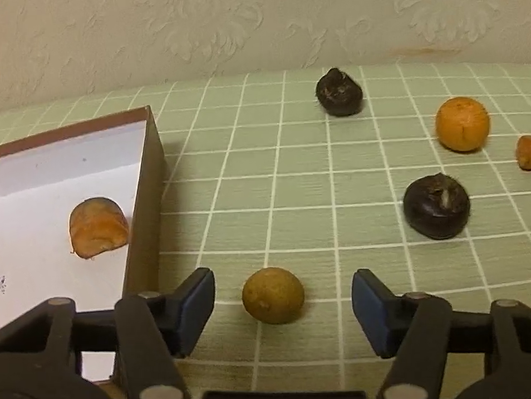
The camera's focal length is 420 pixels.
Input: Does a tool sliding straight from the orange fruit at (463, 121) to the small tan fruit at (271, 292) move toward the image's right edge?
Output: no
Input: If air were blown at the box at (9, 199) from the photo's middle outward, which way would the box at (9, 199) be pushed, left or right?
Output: left
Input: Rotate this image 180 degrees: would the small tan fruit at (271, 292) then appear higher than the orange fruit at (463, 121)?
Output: yes
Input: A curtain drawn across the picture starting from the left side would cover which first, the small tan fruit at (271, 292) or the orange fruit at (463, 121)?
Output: the small tan fruit
